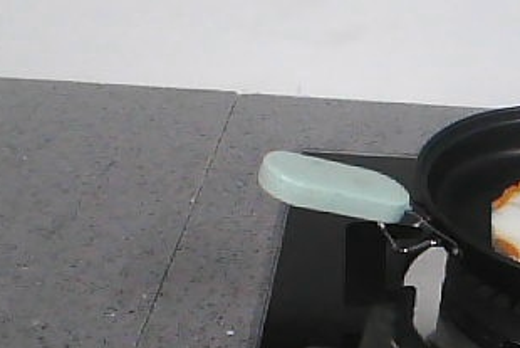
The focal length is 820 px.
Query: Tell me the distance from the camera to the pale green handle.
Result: roughly 13 inches
